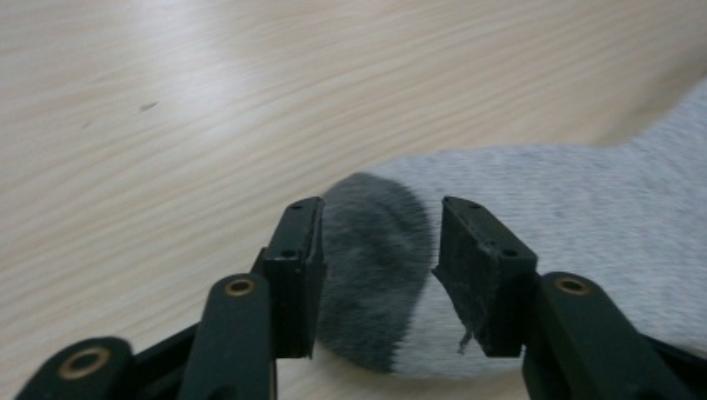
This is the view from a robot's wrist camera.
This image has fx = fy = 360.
Input: Tell me the distance from the viewpoint to pixel (542, 365).
Output: Approximately 67 millimetres
Input: How far is pixel (582, 199) from where the picture was taken?
Output: Approximately 172 millimetres
Input: Less than 480 millimetres between the lens and pixel (387, 105)?
Output: Yes
Input: Is it the case that pixel (220, 19) is closer to the camera than pixel (684, 235)?
Output: No
Input: Which of pixel (7, 137) and pixel (209, 40) is at the front, depth-wise?
Output: Pixel (7, 137)
Input: Tell me how far it is between pixel (387, 105) and pixel (7, 137).
Output: Approximately 207 millimetres
